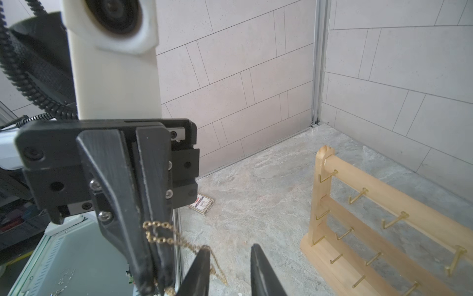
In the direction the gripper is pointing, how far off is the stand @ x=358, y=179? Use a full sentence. To be level with the stand @ x=358, y=179, the gripper must still advance 4.7 in.
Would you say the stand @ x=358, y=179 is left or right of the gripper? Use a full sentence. With respect to the fingers, the stand @ x=358, y=179 is located on the right.
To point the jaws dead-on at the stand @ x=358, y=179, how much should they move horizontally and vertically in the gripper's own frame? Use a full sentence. The gripper should go 6.6 in to the right and 1.3 in down.
